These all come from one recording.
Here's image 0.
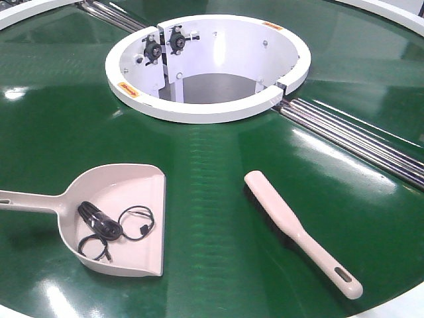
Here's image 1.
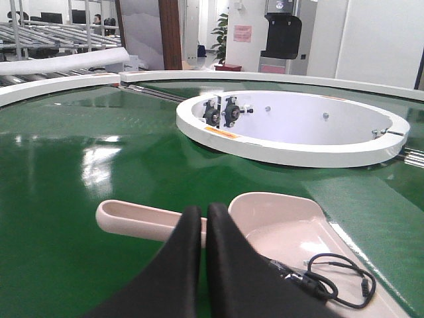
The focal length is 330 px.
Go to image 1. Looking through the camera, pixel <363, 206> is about twenty inches away.
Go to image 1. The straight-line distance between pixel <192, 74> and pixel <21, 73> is thirty-two inches.
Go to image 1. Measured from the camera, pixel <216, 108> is forty-one inches away.
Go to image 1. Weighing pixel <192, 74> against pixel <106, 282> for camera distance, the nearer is pixel <106, 282>.
